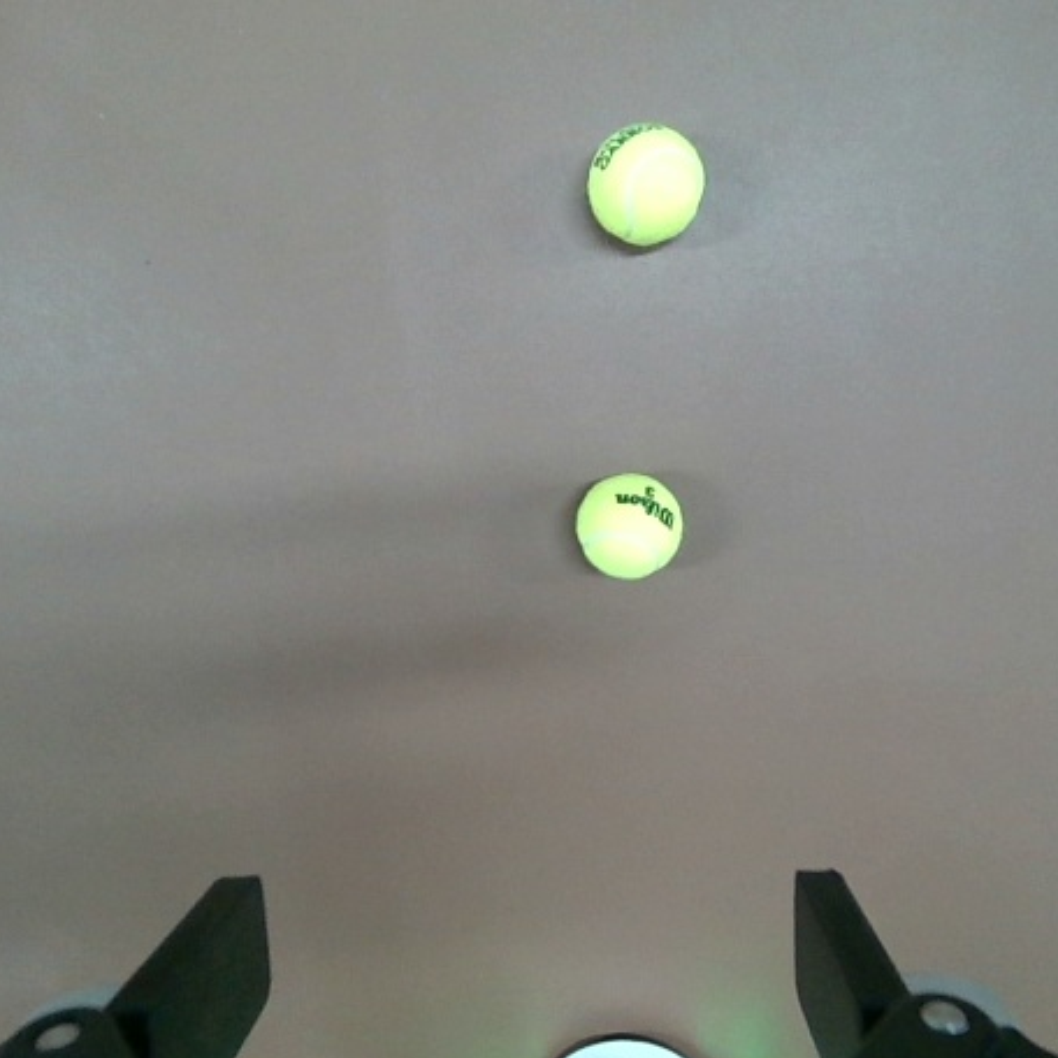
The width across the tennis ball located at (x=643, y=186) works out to 68 millimeters.
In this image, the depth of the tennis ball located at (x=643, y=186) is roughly 509 millimeters.
